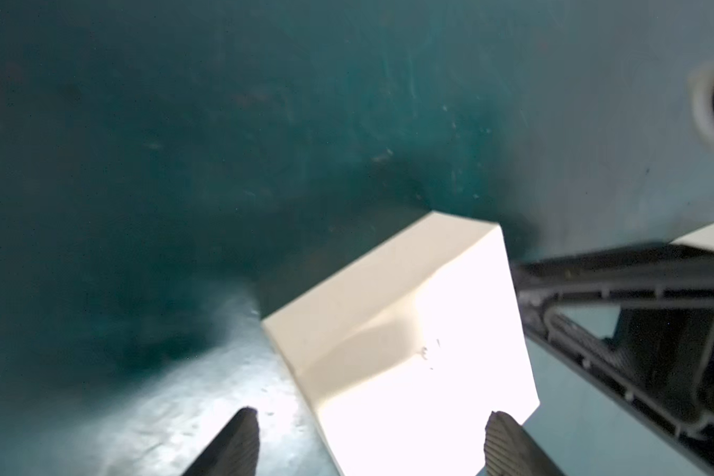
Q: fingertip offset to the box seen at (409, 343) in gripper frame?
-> right 1.1 centimeters, up 1.4 centimeters, forward 1.7 centimeters
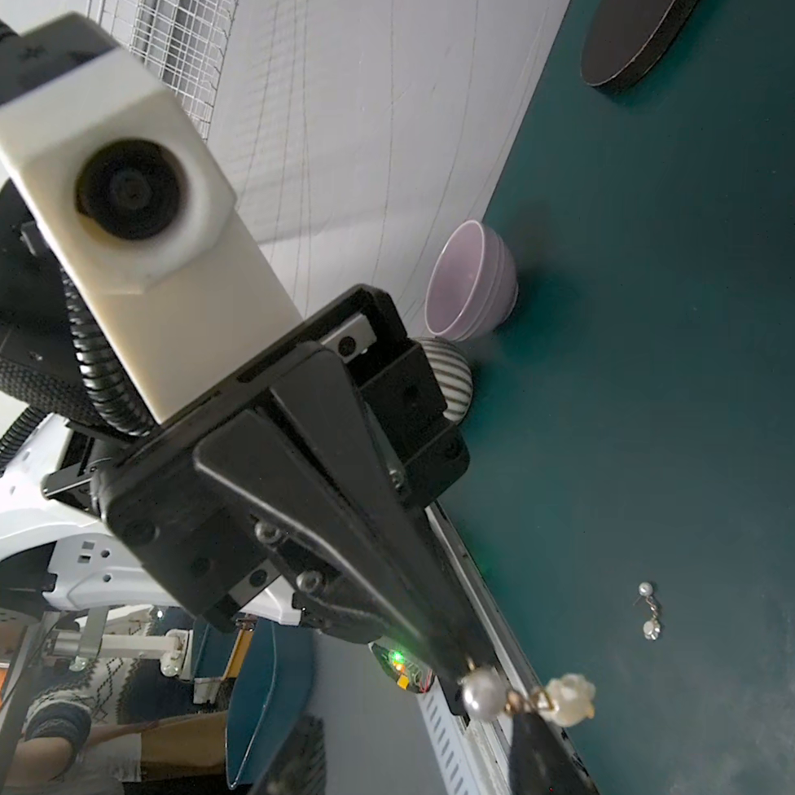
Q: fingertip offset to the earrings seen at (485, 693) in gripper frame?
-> right 1.5 centimeters, up 0.8 centimeters, forward 0.5 centimeters
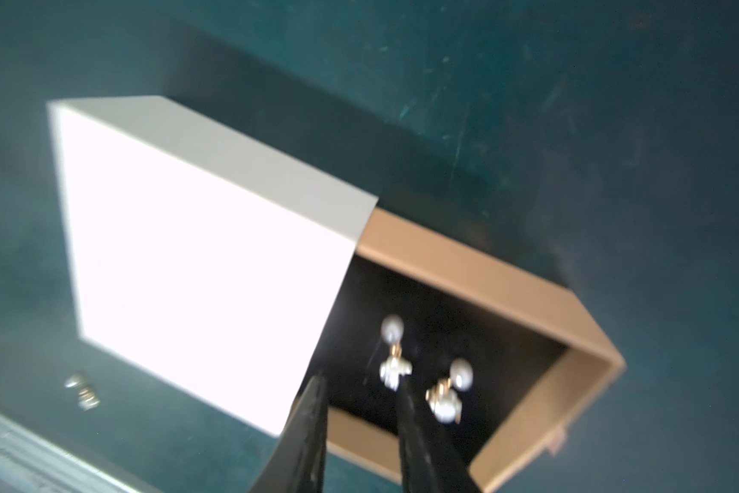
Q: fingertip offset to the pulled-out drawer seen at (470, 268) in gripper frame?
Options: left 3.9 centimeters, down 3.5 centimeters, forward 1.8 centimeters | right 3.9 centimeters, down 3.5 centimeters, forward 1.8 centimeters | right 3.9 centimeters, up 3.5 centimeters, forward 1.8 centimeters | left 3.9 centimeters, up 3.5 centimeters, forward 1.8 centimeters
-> right 3.9 centimeters, up 3.5 centimeters, forward 1.8 centimeters
